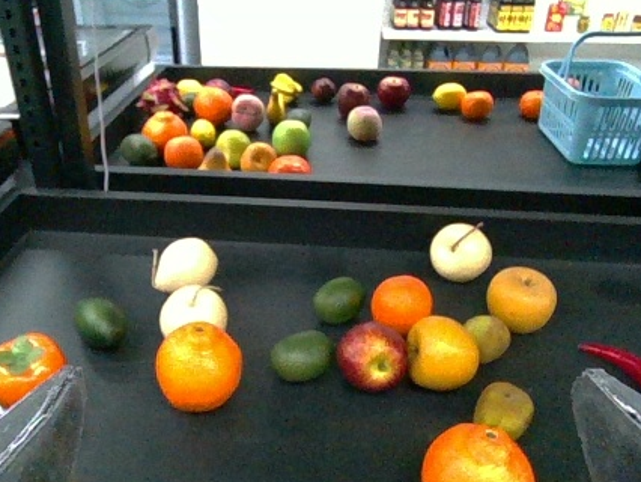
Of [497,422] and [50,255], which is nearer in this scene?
[497,422]

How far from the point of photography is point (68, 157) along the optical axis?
99.5 cm

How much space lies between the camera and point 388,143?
58.39 inches

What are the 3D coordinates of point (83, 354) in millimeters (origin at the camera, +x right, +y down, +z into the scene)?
(-302, 145, 739)

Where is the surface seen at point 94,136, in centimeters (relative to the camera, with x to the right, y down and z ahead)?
(-46.9, -21.7, 121.3)

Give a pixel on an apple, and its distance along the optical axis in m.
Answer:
(373, 354), 0.669 m

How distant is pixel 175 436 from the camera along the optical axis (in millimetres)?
630

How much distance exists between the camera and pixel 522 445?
0.638 metres

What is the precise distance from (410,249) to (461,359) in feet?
1.103

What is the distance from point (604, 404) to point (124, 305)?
0.807 metres

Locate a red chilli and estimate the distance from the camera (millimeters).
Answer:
(640,377), 731 millimeters

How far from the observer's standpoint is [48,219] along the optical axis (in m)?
0.994

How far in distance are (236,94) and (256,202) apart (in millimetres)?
814

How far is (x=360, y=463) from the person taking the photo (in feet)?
1.994

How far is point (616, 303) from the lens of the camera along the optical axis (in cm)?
88.5

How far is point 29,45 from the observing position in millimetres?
866

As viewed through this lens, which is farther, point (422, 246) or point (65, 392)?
point (422, 246)

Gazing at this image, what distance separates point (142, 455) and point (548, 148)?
1232mm

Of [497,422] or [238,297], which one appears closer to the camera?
[497,422]
